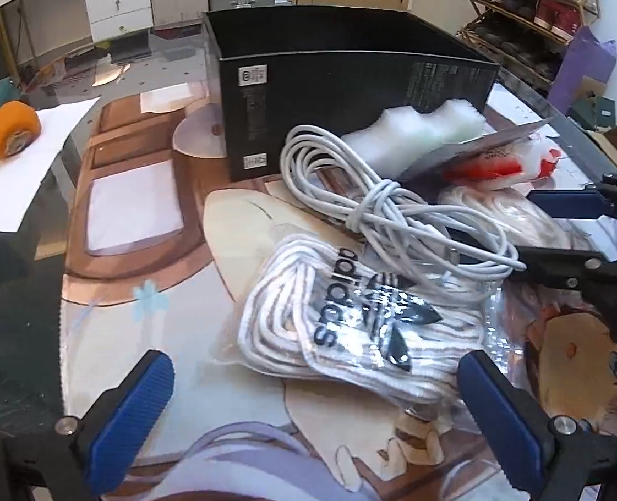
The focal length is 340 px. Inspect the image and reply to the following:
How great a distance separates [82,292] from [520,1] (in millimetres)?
1876

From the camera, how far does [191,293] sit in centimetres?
14.3

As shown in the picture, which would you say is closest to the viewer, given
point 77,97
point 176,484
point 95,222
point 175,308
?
point 176,484

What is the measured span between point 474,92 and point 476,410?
189 millimetres

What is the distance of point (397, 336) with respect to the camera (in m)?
0.111

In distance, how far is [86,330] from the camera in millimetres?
126

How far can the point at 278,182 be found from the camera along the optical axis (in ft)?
0.616

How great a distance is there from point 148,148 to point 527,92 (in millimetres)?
456

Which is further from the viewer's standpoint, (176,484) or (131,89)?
(131,89)

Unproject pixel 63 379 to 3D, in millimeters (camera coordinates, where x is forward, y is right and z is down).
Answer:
(110, -107, 55)

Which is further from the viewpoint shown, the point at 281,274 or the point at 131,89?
the point at 131,89

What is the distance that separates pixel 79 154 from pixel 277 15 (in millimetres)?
180

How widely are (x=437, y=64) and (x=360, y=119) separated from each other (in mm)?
57

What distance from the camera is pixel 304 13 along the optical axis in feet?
0.699

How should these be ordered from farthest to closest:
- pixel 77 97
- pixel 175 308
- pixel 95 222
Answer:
pixel 77 97
pixel 95 222
pixel 175 308

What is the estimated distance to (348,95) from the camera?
16.1cm

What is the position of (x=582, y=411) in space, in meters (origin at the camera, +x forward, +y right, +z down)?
(0.112, 0.136, 0.080)

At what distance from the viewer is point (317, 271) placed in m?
0.123

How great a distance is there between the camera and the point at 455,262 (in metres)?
0.133

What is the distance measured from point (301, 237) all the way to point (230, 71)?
0.081 metres

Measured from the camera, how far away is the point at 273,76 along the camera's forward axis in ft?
0.461

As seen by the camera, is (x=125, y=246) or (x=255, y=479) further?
(x=125, y=246)

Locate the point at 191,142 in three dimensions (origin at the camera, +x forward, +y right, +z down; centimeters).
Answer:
(20.9, -7.9, -7.3)
